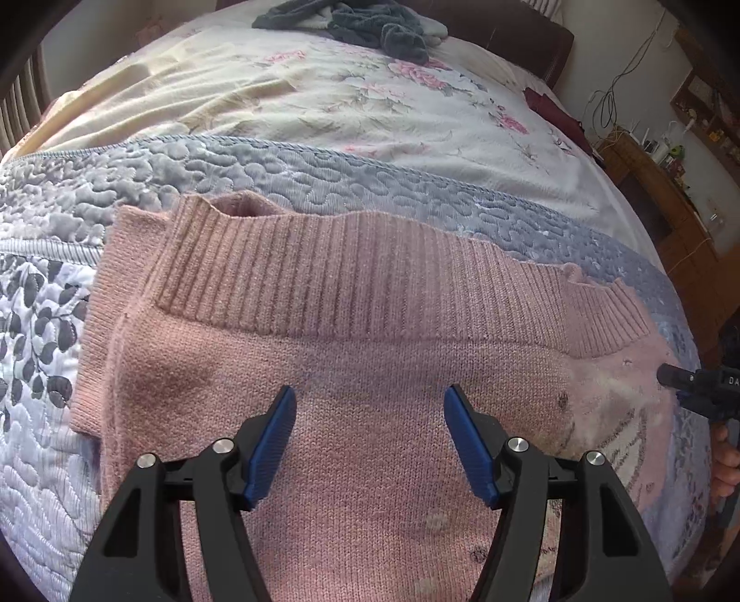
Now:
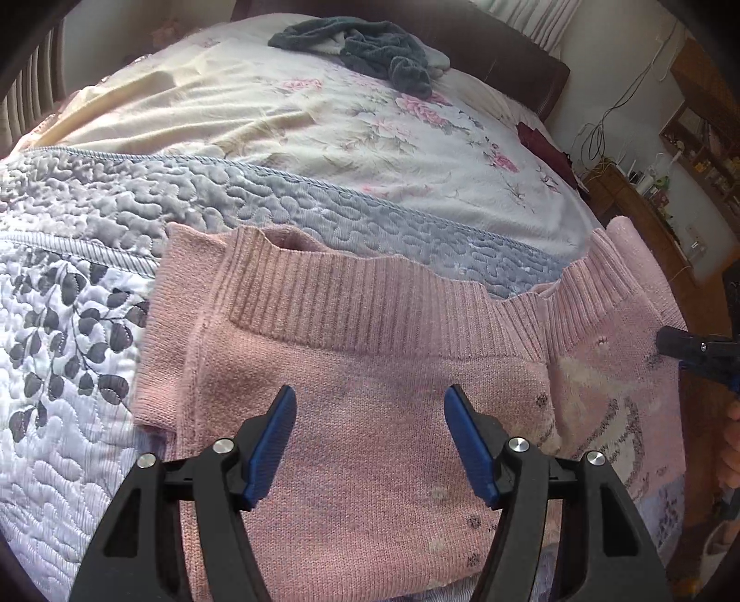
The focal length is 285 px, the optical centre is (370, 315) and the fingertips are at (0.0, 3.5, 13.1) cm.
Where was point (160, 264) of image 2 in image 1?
[104, 251]
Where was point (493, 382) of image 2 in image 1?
[513, 376]
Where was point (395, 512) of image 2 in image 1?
[372, 546]
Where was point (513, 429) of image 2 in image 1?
[535, 437]
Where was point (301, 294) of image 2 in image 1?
[249, 267]
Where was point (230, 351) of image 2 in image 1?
[152, 344]
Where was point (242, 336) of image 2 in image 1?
[172, 325]
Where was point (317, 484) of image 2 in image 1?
[266, 510]
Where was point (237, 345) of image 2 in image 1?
[163, 336]
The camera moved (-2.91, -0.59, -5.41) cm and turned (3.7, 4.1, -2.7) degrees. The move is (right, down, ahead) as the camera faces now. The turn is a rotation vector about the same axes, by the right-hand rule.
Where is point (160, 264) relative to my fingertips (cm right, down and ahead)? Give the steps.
Same point in image 1: (104, 251)
Lens distortion: too large to triangulate
Depth: about 16.4 cm
Right of the camera: about -15.3 cm
Down from the camera: about -3.7 cm
Offset = (right, down, depth) - fingertips = (-15.3, -3.7, 16.4) - (0.0, 3.5, 13.1) = (-15.3, -7.2, 3.3) cm
Between the fingers? no
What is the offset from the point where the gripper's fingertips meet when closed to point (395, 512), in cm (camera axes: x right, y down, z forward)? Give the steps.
Same point in image 1: (372, 546)
Lens distortion: too large to triangulate
Depth: about 15.9 cm
Right of the camera: about 1.7 cm
Down from the camera: about 13.4 cm
Offset = (right, down, depth) - fingertips = (1.7, 13.4, 15.9) - (0.0, 3.5, 13.1) = (1.7, 9.9, 2.8) cm
Between the fingers? no
